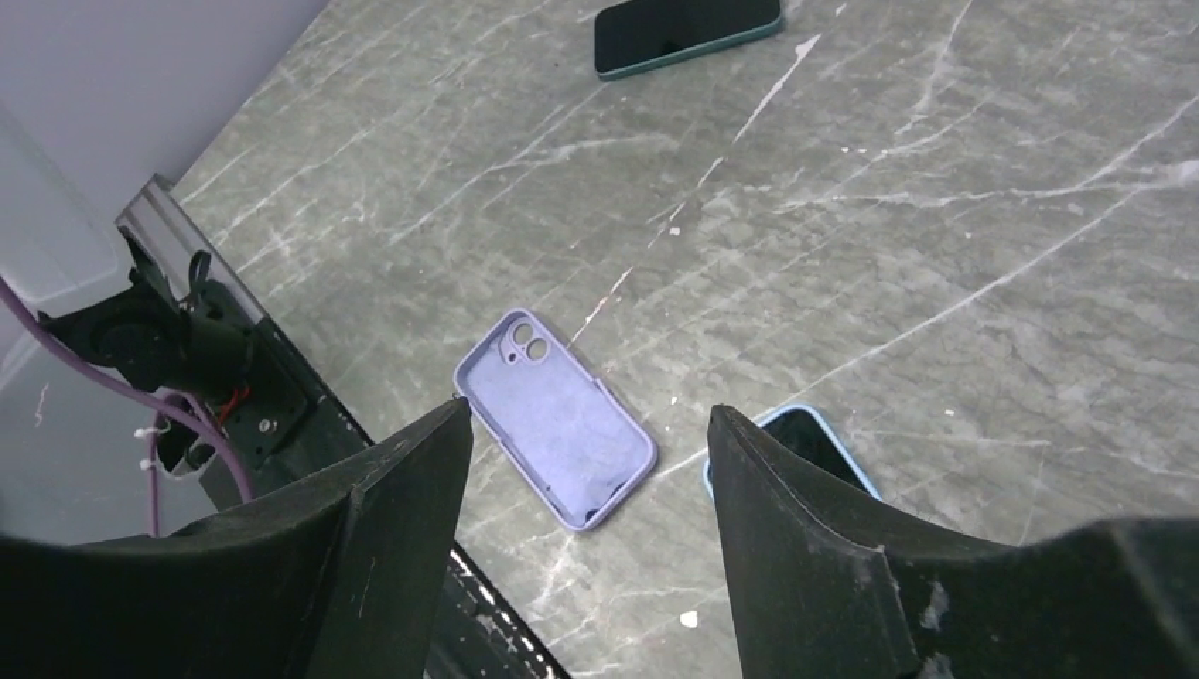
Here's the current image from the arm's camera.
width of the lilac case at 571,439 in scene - 7.8 cm
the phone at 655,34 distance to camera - 47.8 cm
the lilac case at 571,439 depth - 39.8 cm
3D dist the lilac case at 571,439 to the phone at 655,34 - 31.9 cm
